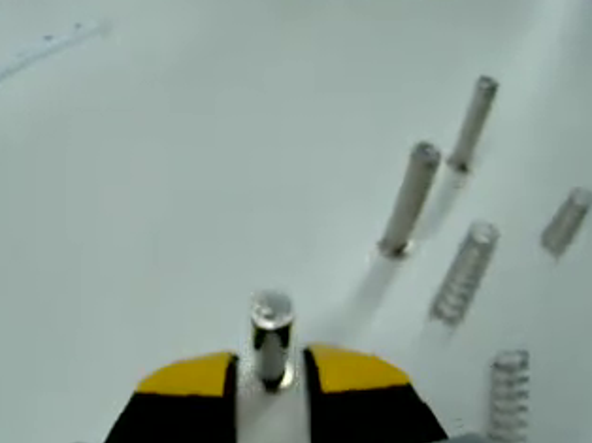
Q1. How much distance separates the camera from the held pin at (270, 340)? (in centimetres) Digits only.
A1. 10.1

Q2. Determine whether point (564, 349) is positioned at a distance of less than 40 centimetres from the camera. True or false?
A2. True

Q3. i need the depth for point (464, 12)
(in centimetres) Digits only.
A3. 39.8

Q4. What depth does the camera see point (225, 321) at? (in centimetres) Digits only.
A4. 15.7

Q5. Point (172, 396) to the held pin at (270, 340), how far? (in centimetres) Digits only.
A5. 2.9

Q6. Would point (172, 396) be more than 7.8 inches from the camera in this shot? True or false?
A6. False

